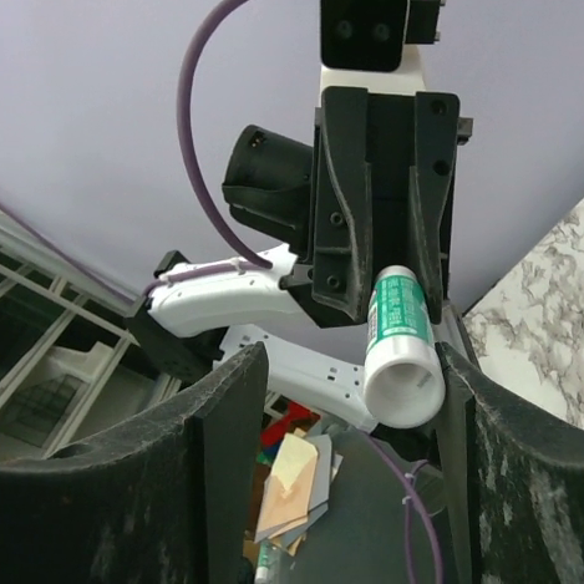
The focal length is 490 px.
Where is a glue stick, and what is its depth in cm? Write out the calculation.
Pixel: (402, 385)
Edge pixels: (367, 346), (433, 346)
Apparent span = 433 - 367 = 66 px
Real span ≈ 1.8 cm
Depth = focal length × real span / apparent span = 490 × 1.8 / 66 = 13.4 cm
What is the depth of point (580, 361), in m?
0.549
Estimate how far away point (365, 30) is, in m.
0.232
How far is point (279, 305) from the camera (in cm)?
41.1
